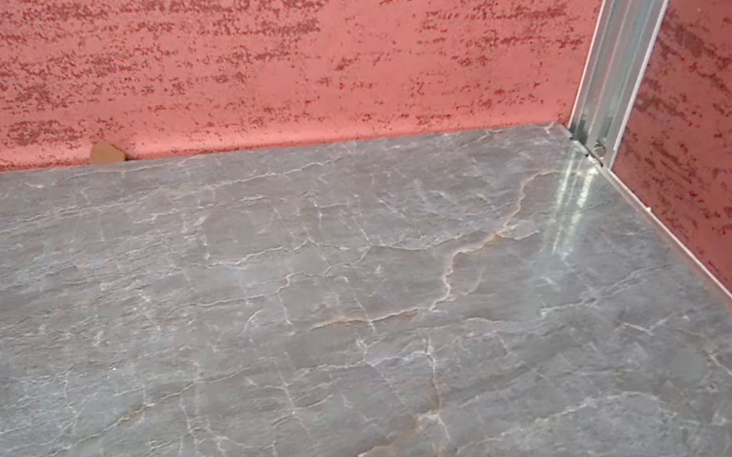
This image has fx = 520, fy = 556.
Quick one: depth of the point at <149, 203> in millimetres? Number only.
357
Quick one: depth of the point at <613, 163> in millimetres? Number only.
474
Quick one: depth of the point at <350, 446> in millimetres? Number only.
214
Quick one: depth of the point at <23, 319> in millimetres? Number only.
272
Quick one: depth of the point at <556, 107> in millimetres? Number only.
494
Quick one: depth of the point at <575, 72> in millimetres? Number only.
480
Range to the point at <412, 283> in millimetres? Number only.
297
